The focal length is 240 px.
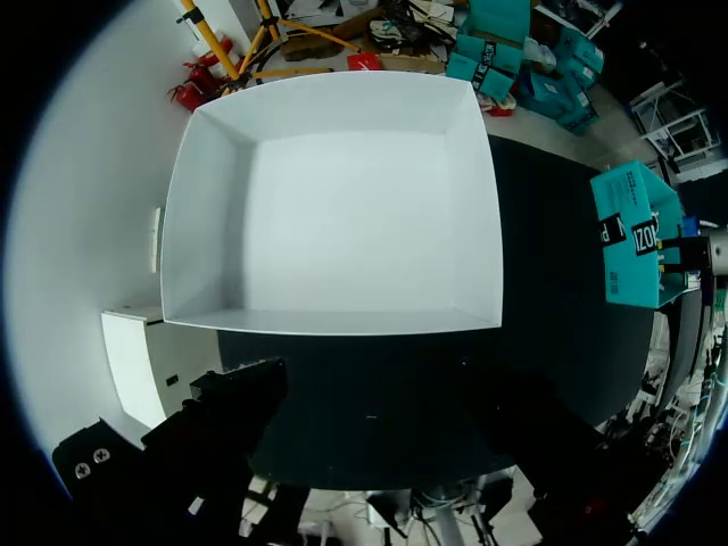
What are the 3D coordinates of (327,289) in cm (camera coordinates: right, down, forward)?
(-6.3, 1.4, 34.4)

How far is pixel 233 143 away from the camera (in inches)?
12.70

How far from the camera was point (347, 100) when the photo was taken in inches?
10.21

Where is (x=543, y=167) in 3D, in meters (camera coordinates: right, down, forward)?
(0.338, -0.219, 0.343)

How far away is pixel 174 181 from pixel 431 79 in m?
0.34

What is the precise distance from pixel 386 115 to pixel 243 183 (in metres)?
0.25

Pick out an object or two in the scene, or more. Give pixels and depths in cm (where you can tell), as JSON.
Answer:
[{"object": "teal shoebox", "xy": [629, 234]}, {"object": "white box", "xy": [341, 204], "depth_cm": 34.2}]

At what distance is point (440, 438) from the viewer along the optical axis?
0.35 m

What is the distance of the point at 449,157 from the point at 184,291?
427 mm

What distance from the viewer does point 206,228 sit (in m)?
0.29

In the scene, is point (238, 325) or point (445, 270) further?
point (445, 270)

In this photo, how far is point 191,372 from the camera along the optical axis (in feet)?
3.87

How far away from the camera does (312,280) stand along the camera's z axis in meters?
0.34

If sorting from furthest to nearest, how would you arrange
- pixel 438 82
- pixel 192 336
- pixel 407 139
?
pixel 192 336, pixel 407 139, pixel 438 82

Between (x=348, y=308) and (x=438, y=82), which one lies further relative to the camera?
(x=348, y=308)

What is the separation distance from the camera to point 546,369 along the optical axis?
345 mm

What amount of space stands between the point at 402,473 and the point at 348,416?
17.8 centimetres

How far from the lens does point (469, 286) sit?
0.28m
